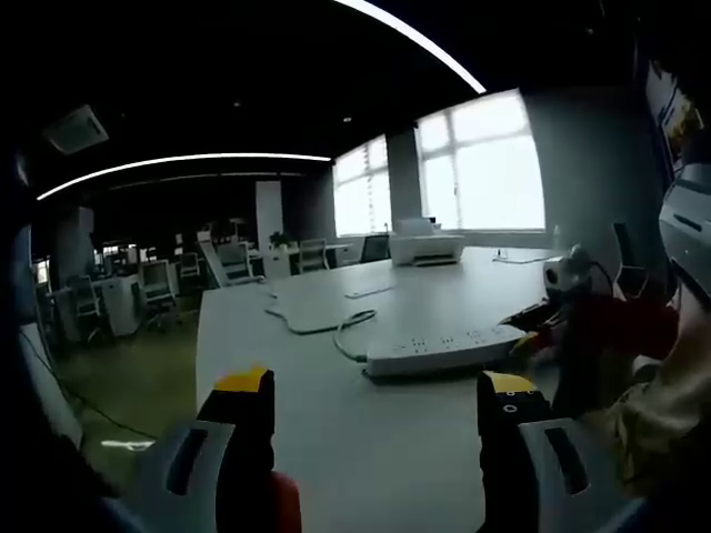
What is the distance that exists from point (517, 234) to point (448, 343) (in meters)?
2.699

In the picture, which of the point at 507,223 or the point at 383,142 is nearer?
the point at 507,223

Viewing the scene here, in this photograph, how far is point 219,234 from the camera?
16.427ft

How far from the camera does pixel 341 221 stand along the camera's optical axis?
4.925 metres

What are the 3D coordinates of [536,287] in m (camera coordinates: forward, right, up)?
(0.626, 0.542, -0.067)

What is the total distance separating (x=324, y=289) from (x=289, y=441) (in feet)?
2.240

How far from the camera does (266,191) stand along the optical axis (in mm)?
5460

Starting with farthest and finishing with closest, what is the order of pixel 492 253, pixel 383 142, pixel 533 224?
pixel 383 142, pixel 533 224, pixel 492 253

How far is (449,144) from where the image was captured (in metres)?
2.849

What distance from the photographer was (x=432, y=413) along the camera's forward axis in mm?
212

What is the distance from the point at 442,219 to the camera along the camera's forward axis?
3.202 metres

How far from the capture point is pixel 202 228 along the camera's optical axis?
4689mm

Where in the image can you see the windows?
(478, 167)

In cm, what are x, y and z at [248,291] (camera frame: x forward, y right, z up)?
(87.7, -51.1, -10.4)

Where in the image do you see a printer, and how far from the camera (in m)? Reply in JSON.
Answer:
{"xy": [423, 247], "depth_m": 1.296}

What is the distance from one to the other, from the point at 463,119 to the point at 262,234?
512.9 cm

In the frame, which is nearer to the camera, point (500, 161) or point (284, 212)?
point (500, 161)

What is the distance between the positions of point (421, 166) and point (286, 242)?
2559 mm

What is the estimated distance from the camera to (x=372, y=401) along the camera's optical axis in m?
0.244
